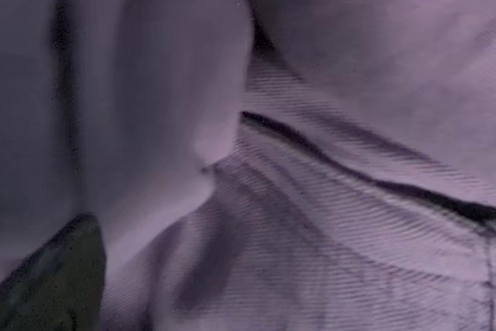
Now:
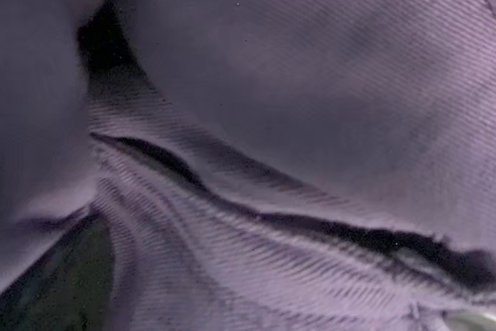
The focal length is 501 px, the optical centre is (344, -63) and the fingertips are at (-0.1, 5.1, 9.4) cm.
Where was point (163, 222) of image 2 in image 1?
[266, 191]
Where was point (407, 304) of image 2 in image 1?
[489, 271]
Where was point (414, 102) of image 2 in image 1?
out of view
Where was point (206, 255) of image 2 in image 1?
[322, 212]
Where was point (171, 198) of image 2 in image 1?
[288, 164]
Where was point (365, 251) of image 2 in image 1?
[463, 218]
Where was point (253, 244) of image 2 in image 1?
[369, 203]
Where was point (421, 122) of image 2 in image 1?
out of view
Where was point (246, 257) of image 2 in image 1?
[362, 214]
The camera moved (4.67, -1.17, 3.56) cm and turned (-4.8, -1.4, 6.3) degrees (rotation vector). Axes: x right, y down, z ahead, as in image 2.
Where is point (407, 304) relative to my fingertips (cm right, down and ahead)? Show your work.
Match in image 1: (489, 271)
Lens distortion: small
With the camera's turn undone = (489, 271) rotated by (4.8, 1.4, -6.3) degrees = (527, 198)
Disparity in x = 527 - 407 = 120 px
Pixels from centre = 527 - 344 = 183 px
Depth = (focal length × move right - pixels from centre × move ahead) / disparity = (501 × 4.67 - 183 × 3.56) / 120 = (2339.67 - 651.48) / 120 = 1688.19 / 120 = 14.1 cm
Right of the camera ≈ 1.8 cm
Down from the camera ≈ 9.6 cm
Offset = (right, down, depth) - fingertips = (1.8, 9.6, 14.1) - (-0.1, 5.1, 9.4) = (1.9, 4.5, 4.7) cm
Between the fingers? no
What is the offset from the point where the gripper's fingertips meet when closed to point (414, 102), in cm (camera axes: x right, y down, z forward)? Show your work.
Match in image 1: out of view, so can't triangulate
Estimated depth ≈ 11.7 cm
Right of the camera ≈ 1.6 cm
Down from the camera ≈ 3.6 cm
Offset = (right, down, depth) - fingertips = (1.6, 3.6, 11.7) - (-0.1, 5.1, 9.4) = (1.7, -1.5, 2.3) cm
Between the fingers? no
